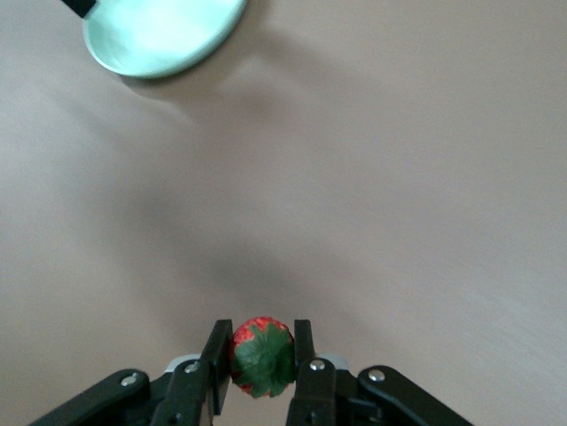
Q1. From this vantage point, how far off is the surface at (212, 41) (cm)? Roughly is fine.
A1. I'd say 32 cm.

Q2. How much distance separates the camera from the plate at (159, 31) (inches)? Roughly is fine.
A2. That's 14 in.

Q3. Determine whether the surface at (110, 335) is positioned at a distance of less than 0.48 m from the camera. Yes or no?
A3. Yes.

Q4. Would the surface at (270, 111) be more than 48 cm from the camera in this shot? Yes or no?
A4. No.

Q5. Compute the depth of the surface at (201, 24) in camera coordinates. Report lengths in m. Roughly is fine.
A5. Roughly 0.34 m.

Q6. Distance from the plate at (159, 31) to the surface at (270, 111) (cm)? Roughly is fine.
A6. Straight line: 17 cm.

